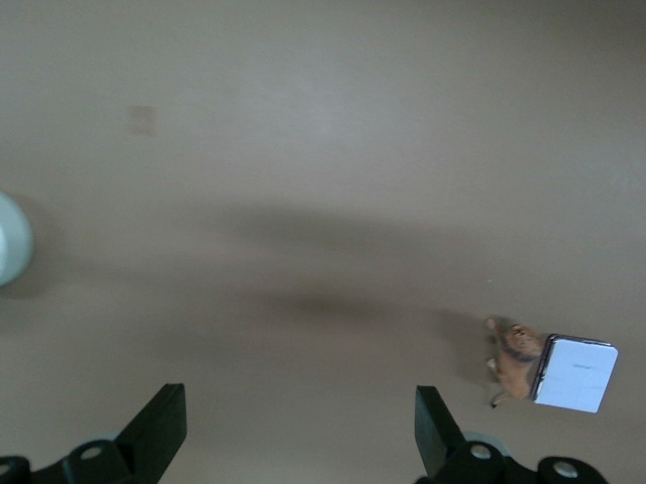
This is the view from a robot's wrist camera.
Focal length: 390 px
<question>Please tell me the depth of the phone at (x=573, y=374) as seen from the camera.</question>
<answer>I'd say 44.3cm.</answer>
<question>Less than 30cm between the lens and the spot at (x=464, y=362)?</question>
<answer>No.</answer>
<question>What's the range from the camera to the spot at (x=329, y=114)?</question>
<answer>Somewhere near 39.1cm.</answer>
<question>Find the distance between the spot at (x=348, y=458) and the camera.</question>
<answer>About 47.8cm from the camera.</answer>
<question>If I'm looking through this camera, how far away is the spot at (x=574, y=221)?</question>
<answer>That's 41.6cm.</answer>
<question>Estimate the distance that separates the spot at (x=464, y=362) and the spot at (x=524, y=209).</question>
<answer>Straight line: 18.5cm.</answer>
